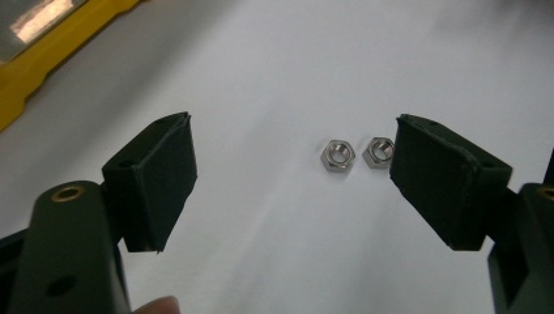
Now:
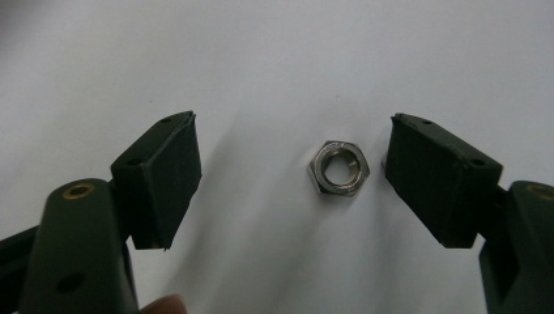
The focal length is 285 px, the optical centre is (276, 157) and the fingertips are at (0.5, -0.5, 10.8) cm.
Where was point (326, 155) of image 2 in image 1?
[331, 149]
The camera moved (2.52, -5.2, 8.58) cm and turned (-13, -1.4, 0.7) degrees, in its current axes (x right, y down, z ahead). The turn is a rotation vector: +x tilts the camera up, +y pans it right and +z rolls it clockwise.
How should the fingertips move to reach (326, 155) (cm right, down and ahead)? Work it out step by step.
Same point in image 1: (331, 149)
Lens distortion: small
Corrected for the turn = (331, 149) rotated by (13, 1.4, -0.7) degrees = (340, 82)
Disparity in y = 82 - 155 = -73 px
Pixels from centre = 82 - 157 = -75 px
Depth = (focal length × move down - pixels from centre × move ahead) / disparity = (285 × (-5.2) - (-75) × 8.58) / (-73) = (-1482 - (-643.5)) / (-73) = -838.5 / (-73) = 11.5 cm
Right of the camera = (x - centre x) × depth / focal length = (326 - 276) × 11.5 / 285 = 2.0 cm
Down from the camera = (y - centre y) × depth / focal length = (155 - 157) × 11.5 / 285 = -0.1 cm
Offset = (right, down, depth) - fingertips = (2.0, -0.1, 11.5) - (0.5, -0.5, 10.8) = (1.5, 0.4, 0.7) cm
If I closed now, would that point be between the fingertips? maybe
